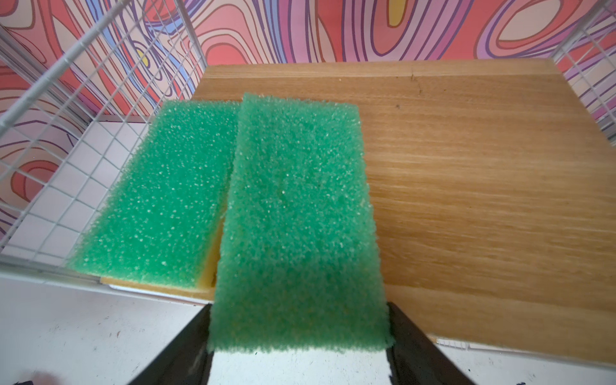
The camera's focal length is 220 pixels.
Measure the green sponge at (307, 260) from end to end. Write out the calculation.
True size ≈ 12.2 cm
Edges: (299, 348), (324, 102)
Size in pixels = √((324 - 299)² + (348 - 102)²) = 247 px
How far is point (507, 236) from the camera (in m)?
0.11
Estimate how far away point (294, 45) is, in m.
0.39
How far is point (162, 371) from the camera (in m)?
0.06
